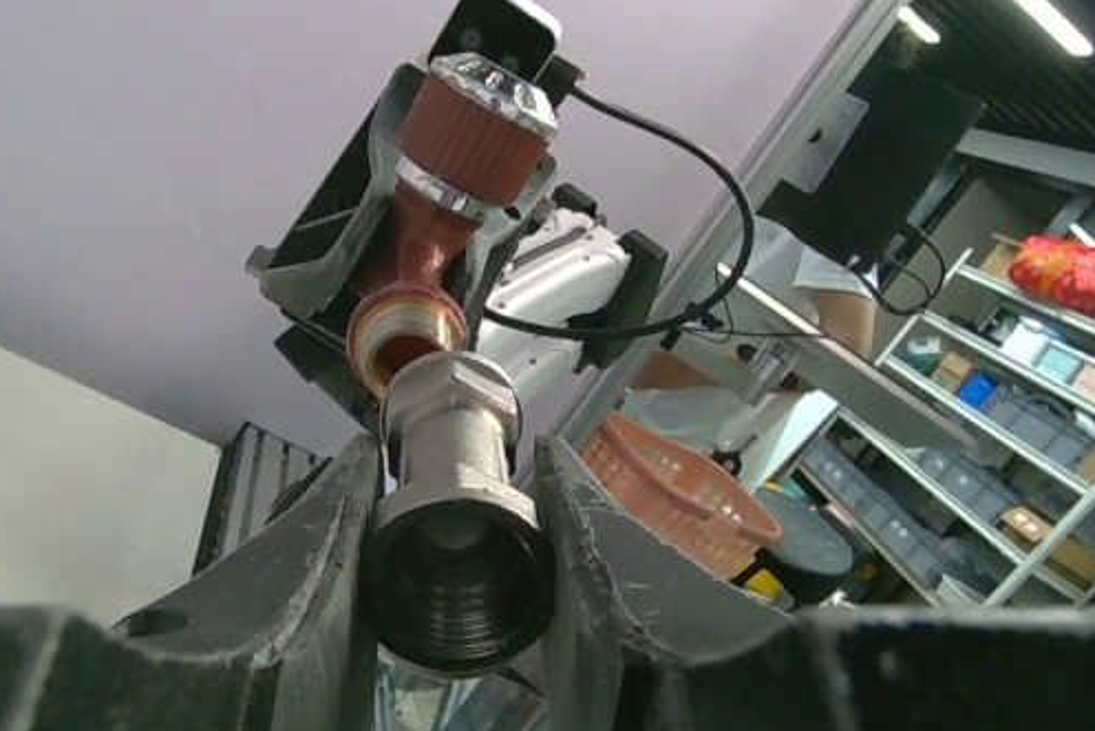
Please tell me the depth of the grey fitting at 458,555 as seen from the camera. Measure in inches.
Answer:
About 4.7 in.
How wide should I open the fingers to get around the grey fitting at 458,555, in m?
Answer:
About 0.020 m.
